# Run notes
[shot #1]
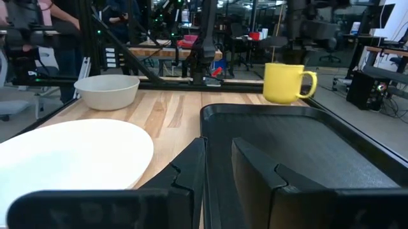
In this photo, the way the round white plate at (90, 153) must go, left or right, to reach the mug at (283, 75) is right.
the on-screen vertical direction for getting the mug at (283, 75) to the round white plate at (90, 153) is down
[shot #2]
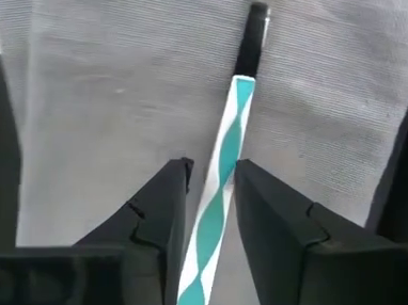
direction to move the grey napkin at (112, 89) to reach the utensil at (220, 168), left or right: right
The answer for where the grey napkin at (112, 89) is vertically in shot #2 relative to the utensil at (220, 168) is up.
